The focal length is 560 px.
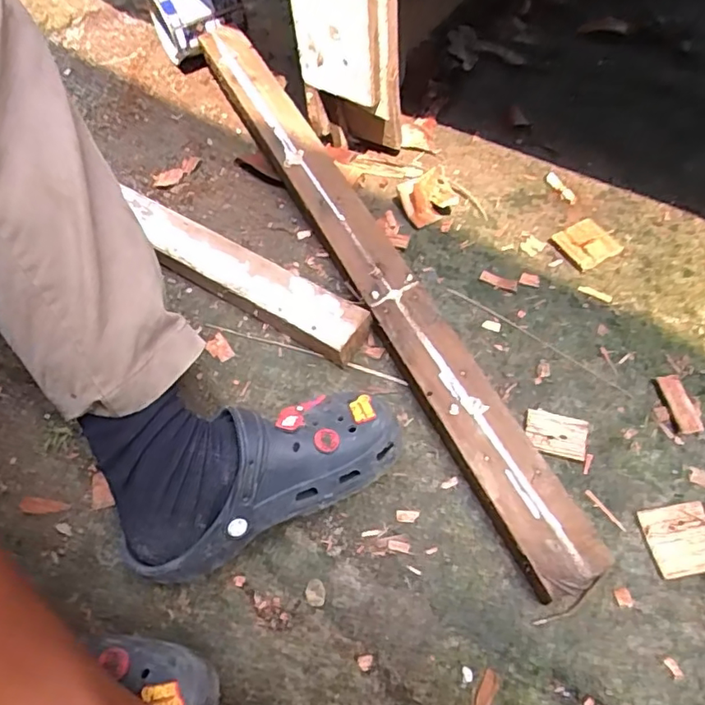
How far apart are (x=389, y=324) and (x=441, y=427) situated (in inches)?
4.64

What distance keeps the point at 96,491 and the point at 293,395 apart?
0.213m

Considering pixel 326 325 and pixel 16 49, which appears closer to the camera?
pixel 16 49

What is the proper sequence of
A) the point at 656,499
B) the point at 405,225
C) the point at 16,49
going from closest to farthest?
the point at 16,49, the point at 656,499, the point at 405,225

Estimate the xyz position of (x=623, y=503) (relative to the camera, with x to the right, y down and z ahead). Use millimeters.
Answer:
(252, 140, 522)

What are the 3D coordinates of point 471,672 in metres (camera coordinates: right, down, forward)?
(0.096, 0.260, 0.456)

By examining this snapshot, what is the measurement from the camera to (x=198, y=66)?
3.032ft

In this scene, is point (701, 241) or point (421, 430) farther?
point (701, 241)

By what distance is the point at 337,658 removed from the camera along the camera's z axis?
46.6cm

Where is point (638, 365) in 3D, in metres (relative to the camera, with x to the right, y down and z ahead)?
(0.301, 0.013, 0.592)

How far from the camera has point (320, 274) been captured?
2.202ft

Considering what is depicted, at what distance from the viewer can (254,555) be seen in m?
0.510

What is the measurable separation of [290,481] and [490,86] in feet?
2.271

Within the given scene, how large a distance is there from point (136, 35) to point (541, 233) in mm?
785

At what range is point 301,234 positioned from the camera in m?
0.722

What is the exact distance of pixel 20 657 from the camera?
259mm

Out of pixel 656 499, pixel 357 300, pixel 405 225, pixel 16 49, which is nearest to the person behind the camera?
pixel 16 49

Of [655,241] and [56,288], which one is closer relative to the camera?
[56,288]

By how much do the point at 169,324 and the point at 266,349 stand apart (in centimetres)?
16.7

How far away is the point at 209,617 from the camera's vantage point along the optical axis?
0.487m

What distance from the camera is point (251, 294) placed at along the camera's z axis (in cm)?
61.6

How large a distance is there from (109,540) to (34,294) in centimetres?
24.5

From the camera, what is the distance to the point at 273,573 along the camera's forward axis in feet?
1.646
